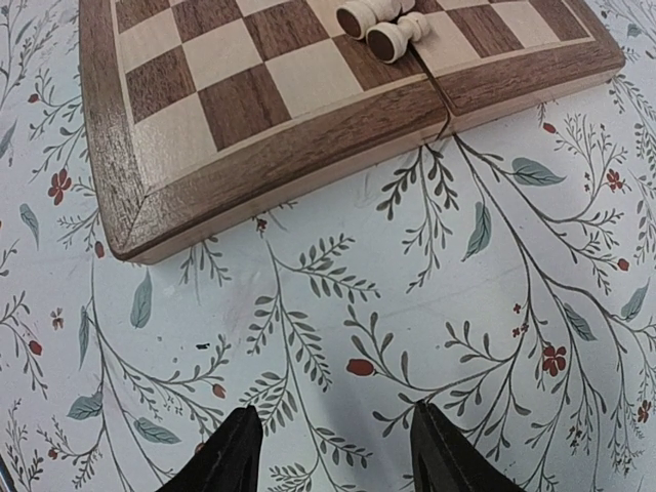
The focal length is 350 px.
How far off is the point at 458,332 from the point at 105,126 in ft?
0.58

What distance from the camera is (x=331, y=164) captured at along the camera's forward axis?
0.12m

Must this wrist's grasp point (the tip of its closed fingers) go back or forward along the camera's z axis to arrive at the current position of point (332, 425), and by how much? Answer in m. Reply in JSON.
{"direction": "forward", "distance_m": 0.039}

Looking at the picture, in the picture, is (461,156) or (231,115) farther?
(461,156)

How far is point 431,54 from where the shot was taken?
0.419 ft

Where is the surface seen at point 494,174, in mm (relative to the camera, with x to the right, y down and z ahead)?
(77, -32, 148)

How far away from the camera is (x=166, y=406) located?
132 mm

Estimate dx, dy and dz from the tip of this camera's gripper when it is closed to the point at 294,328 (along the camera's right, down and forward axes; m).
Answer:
(-0.015, -0.018, 0.044)

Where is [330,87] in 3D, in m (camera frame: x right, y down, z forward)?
(0.001, -0.060, 0.125)

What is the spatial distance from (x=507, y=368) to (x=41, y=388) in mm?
234

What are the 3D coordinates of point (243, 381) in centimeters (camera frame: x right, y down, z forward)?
(-3.6, 5.7, 13.5)

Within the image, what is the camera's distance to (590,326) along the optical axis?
0.14 metres

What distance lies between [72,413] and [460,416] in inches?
7.41

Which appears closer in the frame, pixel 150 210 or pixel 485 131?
pixel 150 210

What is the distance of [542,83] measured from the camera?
0.420 feet

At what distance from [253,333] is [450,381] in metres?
0.09

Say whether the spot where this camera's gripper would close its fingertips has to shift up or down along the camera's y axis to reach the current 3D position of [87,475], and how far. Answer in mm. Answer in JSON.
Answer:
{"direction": "down", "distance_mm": 69}

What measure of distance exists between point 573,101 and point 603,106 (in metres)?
0.03

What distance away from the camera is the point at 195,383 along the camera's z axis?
13.4 cm

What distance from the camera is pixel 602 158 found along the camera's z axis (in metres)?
0.15

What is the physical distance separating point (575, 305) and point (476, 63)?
12.2 centimetres

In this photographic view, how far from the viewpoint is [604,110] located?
0.509ft

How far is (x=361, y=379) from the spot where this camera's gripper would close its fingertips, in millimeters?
43

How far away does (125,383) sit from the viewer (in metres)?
0.13
